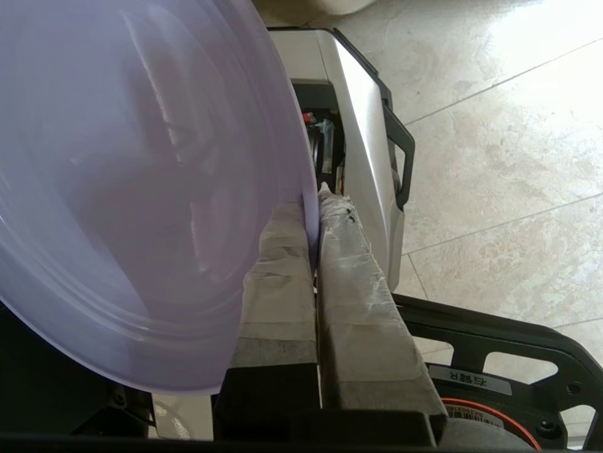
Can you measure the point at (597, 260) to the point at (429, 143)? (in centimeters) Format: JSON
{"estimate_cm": 48.6}
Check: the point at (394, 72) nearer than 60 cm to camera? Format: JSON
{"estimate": false}
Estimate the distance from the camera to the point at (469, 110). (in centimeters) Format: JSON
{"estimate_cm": 94.7}
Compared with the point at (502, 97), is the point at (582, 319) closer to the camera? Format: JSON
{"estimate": false}
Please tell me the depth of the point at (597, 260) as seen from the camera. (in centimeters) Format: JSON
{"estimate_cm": 99.6}
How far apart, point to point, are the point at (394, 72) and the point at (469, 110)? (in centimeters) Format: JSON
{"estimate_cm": 19.4}
